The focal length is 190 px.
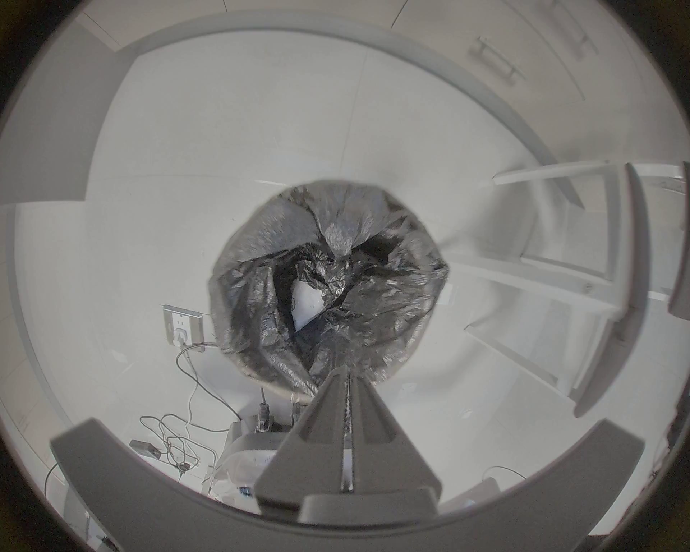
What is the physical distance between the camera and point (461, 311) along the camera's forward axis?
20.98 inches

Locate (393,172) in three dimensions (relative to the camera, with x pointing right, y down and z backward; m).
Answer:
(0.110, -0.241, -0.390)

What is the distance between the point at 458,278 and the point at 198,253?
0.68 metres

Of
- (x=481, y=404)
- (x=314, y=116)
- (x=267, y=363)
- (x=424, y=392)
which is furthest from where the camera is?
(x=481, y=404)

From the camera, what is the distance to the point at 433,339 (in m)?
0.54

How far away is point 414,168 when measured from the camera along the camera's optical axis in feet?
1.30

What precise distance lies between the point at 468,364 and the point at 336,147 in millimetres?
856

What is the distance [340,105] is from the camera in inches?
12.88

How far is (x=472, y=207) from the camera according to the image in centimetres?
45.5

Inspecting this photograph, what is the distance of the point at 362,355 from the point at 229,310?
161 millimetres

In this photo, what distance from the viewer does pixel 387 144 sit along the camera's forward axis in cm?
37.0

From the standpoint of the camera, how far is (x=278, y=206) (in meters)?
0.13

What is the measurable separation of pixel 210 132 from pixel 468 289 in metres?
0.81

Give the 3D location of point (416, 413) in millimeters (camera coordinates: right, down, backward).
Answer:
(292, 564, -630)

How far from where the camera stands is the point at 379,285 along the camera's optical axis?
0.729 ft

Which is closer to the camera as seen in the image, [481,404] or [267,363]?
[267,363]

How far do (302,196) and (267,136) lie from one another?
0.33 meters

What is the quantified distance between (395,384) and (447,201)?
58.0 cm

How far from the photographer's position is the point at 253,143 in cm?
31.6

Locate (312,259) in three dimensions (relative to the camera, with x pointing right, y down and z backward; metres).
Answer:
(-0.050, -0.025, -0.278)

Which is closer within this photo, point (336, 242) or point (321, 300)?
point (336, 242)

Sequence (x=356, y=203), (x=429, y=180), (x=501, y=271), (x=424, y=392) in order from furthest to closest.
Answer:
(x=424, y=392), (x=429, y=180), (x=501, y=271), (x=356, y=203)

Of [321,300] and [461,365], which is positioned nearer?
[321,300]
